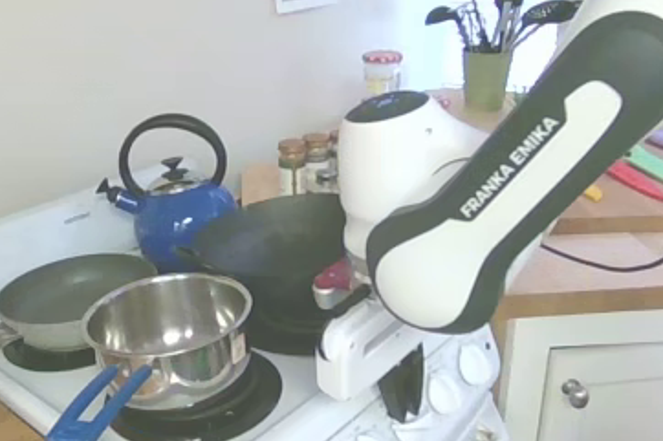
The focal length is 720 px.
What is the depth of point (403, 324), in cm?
66.8
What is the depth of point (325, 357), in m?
0.637
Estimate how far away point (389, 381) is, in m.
0.714
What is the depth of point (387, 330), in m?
0.657
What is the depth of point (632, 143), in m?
0.392
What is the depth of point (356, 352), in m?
0.628
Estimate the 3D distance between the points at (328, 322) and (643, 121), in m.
0.311
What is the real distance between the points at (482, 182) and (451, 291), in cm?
7.9
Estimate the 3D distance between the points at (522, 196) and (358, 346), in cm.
24.5
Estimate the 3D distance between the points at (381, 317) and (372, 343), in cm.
2.6
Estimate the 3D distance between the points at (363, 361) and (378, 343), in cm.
2.3
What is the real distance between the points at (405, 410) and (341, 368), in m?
0.150
